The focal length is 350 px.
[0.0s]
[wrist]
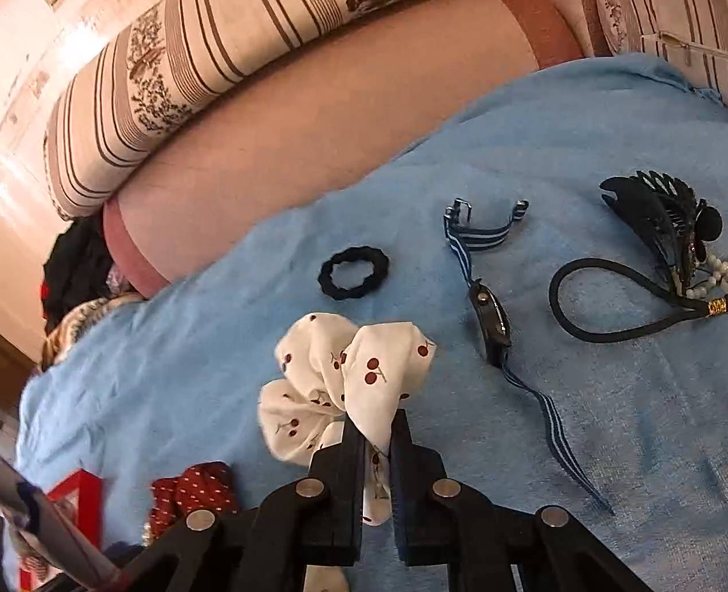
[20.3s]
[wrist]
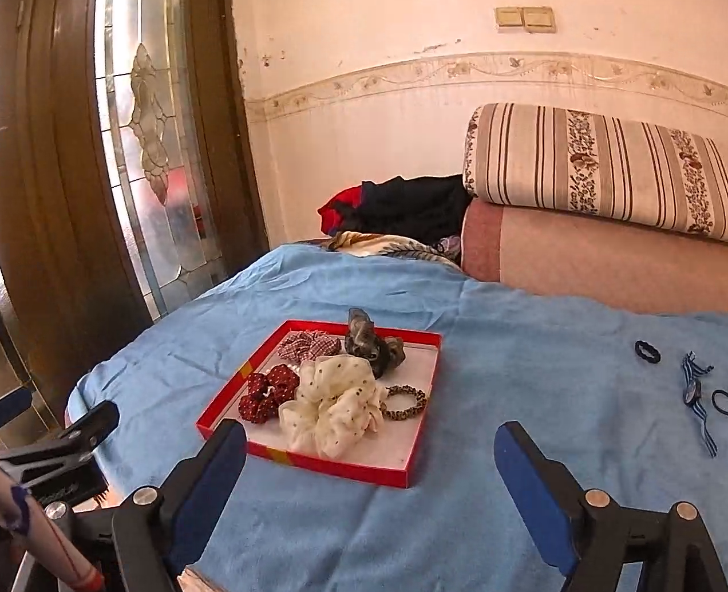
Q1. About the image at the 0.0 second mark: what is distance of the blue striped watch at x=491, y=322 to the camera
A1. The depth is 15.9 centimeters.

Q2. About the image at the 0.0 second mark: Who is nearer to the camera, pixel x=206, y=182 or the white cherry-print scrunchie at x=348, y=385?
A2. The white cherry-print scrunchie at x=348, y=385 is closer to the camera.

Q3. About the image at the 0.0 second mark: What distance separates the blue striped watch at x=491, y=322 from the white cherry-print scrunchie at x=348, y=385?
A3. Around 8.3 centimeters, point to point.

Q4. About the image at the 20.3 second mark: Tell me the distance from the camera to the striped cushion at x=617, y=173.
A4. It's 55.5 centimeters away.

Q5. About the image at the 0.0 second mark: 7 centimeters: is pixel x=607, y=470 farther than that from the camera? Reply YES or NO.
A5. YES

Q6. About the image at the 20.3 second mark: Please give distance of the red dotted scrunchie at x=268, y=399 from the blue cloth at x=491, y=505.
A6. Approximately 28.3 centimeters.

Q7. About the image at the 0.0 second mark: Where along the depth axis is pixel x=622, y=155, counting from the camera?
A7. It's roughly 21.0 centimeters from the lens.

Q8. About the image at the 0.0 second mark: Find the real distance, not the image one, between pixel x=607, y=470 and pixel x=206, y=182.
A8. Somewhere around 49.6 centimeters.

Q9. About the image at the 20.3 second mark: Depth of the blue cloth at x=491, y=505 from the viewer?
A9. It's about 27.5 centimeters away.

